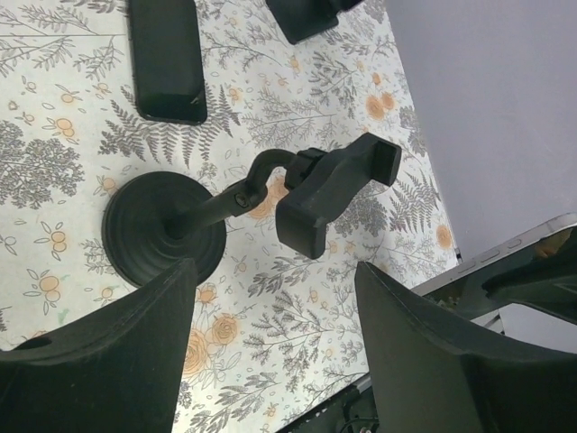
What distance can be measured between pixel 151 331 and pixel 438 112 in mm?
731

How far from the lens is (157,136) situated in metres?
0.371

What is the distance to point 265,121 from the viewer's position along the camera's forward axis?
45.9 centimetres

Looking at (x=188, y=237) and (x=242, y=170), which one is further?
(x=242, y=170)

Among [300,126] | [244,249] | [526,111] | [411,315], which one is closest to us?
[411,315]

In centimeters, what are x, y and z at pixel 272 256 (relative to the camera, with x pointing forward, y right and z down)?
(42.6, -1.7, 4.4)

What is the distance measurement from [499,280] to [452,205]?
1.689 feet

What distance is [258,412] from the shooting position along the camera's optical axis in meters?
0.376

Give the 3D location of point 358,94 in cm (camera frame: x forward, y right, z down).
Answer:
(58.0, 10.4, -18.2)

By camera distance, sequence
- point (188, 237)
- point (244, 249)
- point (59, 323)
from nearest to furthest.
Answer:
point (59, 323)
point (188, 237)
point (244, 249)

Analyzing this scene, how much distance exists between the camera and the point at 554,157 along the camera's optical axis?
1.972ft

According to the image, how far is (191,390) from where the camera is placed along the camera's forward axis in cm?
34.2

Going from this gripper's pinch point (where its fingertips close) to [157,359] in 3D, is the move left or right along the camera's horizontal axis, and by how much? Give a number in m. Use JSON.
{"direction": "left", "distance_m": 0.030}

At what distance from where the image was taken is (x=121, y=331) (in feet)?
0.266

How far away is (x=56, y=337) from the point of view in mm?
76

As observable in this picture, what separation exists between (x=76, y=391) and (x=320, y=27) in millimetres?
577

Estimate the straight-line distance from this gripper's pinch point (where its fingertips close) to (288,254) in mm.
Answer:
292

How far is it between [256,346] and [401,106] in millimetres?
458

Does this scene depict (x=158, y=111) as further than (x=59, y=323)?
Yes

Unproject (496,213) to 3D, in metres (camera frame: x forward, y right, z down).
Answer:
(0.679, 0.363, -0.005)

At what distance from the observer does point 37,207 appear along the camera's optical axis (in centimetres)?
29.8

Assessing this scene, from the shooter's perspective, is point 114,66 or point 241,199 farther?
point 114,66

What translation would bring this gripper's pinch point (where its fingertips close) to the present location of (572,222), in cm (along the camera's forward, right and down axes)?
(4.6, 14.7, -1.7)

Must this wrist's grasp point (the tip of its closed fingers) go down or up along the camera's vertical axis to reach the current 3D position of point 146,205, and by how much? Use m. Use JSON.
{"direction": "up", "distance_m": 0.030}

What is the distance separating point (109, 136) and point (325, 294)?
0.286 meters

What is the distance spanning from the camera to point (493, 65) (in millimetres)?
640

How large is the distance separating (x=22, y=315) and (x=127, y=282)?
78mm
